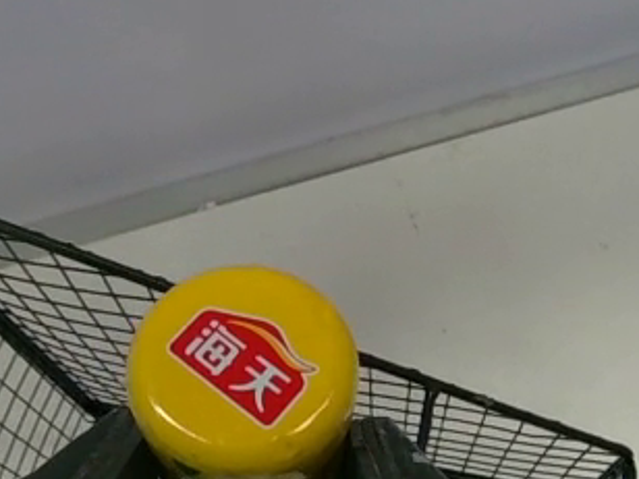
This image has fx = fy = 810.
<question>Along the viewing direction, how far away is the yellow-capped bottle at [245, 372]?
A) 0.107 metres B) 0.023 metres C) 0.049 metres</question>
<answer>A</answer>
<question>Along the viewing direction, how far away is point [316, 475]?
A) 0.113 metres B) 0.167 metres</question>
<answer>A</answer>
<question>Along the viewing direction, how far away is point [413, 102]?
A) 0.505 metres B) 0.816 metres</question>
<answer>A</answer>
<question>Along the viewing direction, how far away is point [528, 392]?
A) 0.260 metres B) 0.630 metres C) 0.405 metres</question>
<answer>C</answer>
